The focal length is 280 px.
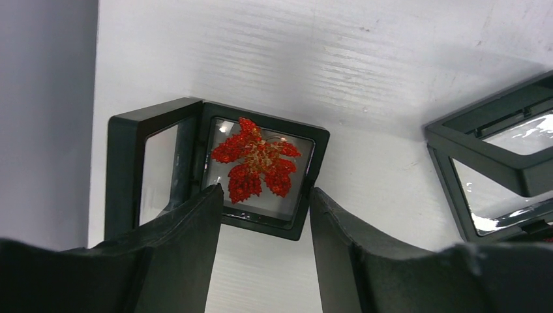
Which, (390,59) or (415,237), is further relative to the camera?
(415,237)

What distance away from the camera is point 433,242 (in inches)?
6.89

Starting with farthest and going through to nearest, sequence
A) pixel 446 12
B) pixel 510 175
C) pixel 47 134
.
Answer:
pixel 47 134, pixel 446 12, pixel 510 175

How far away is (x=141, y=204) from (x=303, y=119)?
0.307 feet

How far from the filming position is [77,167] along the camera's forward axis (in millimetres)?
179

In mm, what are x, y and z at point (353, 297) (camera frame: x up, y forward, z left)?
(-31, 63, -18)

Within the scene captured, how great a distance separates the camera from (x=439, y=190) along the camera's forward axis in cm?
16.4

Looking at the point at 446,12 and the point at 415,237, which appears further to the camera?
the point at 415,237

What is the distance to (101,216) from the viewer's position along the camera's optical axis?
189 millimetres

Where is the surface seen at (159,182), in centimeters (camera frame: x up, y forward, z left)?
(-1.2, 15.0, 6.2)

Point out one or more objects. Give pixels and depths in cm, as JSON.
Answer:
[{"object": "brooch", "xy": [255, 166], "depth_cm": 15.2}, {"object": "small open black display box", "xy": [297, 215], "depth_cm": 17.2}]

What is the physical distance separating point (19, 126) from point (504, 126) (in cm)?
25.6

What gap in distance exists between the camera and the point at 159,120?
0.344 feet

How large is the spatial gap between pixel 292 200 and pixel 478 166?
0.095 meters

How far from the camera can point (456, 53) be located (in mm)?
142

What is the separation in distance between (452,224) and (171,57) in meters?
0.191

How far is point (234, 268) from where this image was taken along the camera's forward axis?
0.193m

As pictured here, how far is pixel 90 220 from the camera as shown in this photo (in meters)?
0.190
